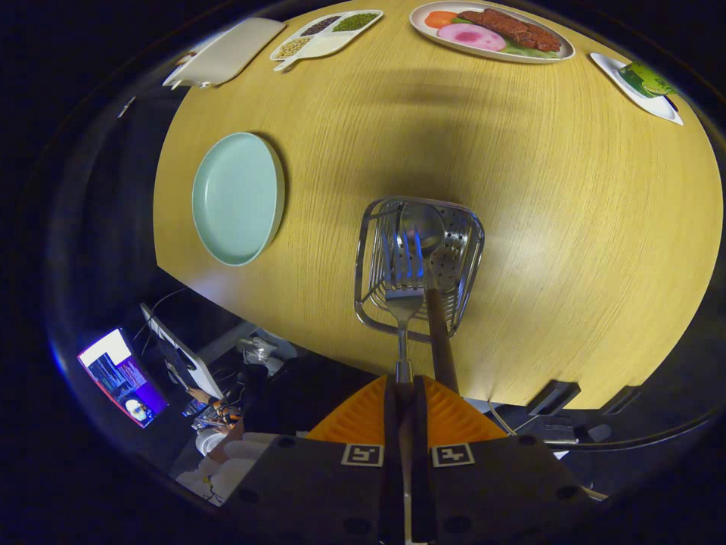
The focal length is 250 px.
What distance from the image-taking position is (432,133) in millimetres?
204

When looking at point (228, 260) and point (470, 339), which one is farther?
point (228, 260)

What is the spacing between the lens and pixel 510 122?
168 millimetres

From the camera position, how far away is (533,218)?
0.632ft

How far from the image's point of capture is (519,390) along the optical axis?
260 millimetres

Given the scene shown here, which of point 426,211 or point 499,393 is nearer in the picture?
point 426,211

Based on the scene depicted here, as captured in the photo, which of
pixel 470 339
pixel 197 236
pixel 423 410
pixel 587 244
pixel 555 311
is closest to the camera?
pixel 423 410

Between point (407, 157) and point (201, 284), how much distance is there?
463 millimetres

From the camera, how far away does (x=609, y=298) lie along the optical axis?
174 mm

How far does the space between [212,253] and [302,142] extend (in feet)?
0.787

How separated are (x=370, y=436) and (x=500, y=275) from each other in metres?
0.216

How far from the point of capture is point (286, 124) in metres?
0.257

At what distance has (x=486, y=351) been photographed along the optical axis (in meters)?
0.259

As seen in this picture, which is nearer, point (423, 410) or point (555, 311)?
point (423, 410)

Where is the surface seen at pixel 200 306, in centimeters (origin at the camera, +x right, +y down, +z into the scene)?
(-87.5, 19.0, 110.0)

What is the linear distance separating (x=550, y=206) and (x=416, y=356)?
10.28 inches

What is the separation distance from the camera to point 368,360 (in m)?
0.335

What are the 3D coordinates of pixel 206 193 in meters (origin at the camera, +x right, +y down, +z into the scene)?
(-0.264, -0.148, 0.329)

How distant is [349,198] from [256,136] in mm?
166

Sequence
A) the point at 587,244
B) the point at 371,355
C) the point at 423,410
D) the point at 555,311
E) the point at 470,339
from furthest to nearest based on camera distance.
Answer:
the point at 371,355 → the point at 470,339 → the point at 555,311 → the point at 587,244 → the point at 423,410

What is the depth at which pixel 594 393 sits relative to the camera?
0.685 feet

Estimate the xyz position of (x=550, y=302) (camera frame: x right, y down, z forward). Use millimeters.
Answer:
(201, 36, 210)

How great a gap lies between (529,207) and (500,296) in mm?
112
